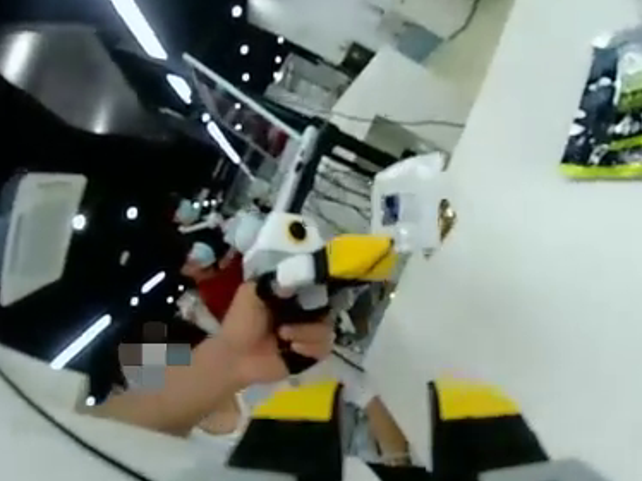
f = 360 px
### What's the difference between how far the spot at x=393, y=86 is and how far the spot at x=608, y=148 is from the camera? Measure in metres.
1.650

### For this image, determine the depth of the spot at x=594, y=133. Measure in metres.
0.210

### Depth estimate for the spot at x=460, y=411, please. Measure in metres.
0.089

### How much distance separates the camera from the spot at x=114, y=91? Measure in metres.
0.573

